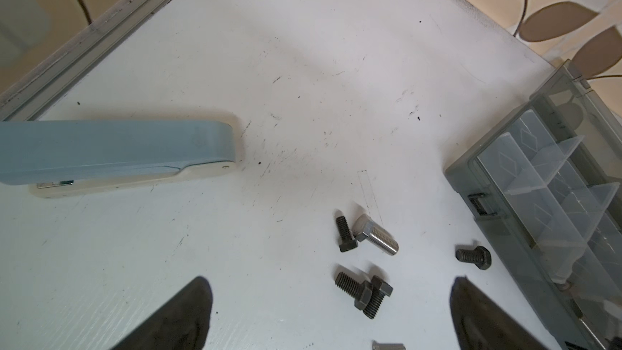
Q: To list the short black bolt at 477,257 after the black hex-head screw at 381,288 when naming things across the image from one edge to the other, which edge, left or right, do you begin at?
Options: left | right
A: left
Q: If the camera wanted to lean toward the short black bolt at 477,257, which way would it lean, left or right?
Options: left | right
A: right
